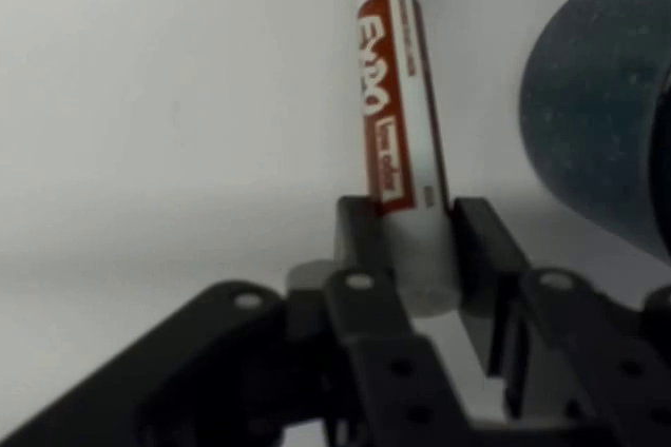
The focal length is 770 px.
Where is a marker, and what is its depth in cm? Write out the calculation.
Pixel: (403, 153)
Edge pixels: (364, 116), (434, 106)
Apparent span = √((434 − 364)² + (116 − 106)²) = 71 px
Actual span ≈ 1.7 cm
Depth = focal length × actual span / apparent span = 770 × 1.7 / 71 = 18.4 cm
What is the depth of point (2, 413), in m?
0.278
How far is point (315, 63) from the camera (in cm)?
26.4
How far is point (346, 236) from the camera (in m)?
0.151
